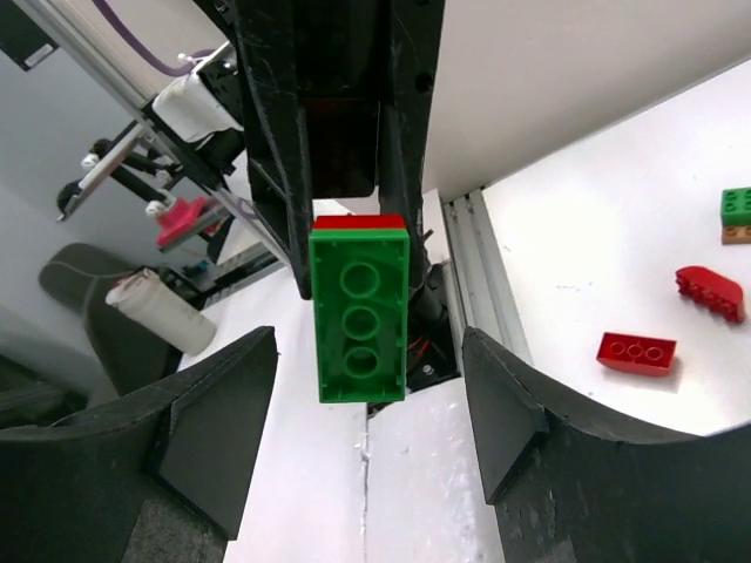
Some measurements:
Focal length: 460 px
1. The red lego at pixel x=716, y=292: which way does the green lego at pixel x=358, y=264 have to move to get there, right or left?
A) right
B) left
A) right
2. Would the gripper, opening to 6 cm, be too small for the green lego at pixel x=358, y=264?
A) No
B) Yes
A) No
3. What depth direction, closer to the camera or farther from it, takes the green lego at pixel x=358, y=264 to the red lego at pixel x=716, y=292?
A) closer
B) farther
B) farther
